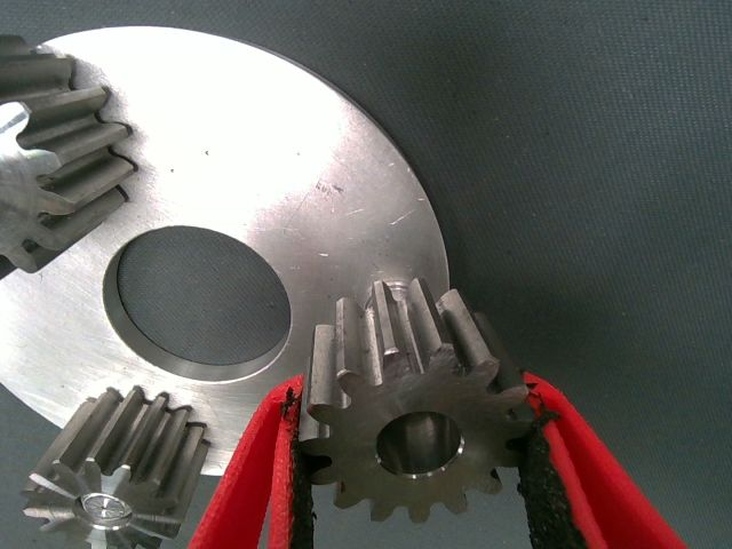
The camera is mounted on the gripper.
<question>What's the camera depth reading for the point at (399, 217)? Answer in a sentence.</question>
<answer>From where the picture was taken, the point at (399, 217) is about 11 centimetres away.</answer>
<question>Is the point at (135, 237) nearer the camera than the point at (415, 403) is?</question>
<answer>no</answer>
<question>Report the point-to-point distance between the point at (135, 237) and the point at (82, 217). Answer in a sentence.</question>
<answer>A straight line from the point at (135, 237) to the point at (82, 217) would be 2 centimetres long.</answer>
<question>Give the 3D distance separating the point at (312, 88) and the point at (399, 217). Answer in a sentence.</question>
<answer>distance from the point at (312, 88) to the point at (399, 217) is roughly 4 centimetres</answer>
